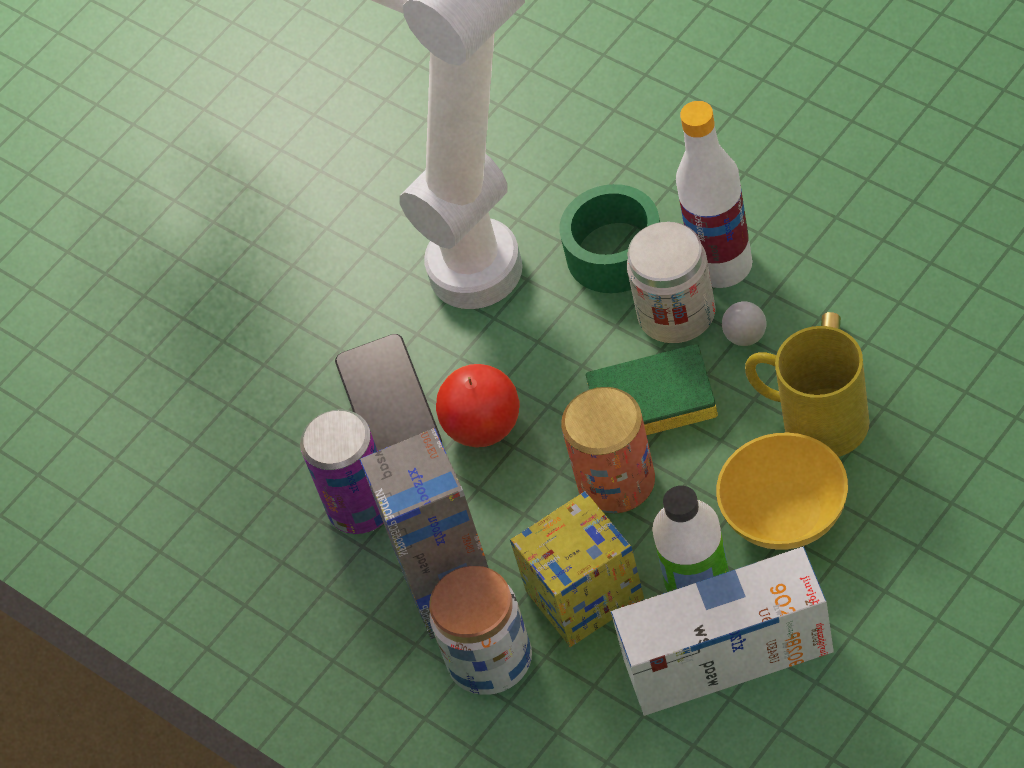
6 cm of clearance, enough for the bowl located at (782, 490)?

nope

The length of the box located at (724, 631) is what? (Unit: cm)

18 cm

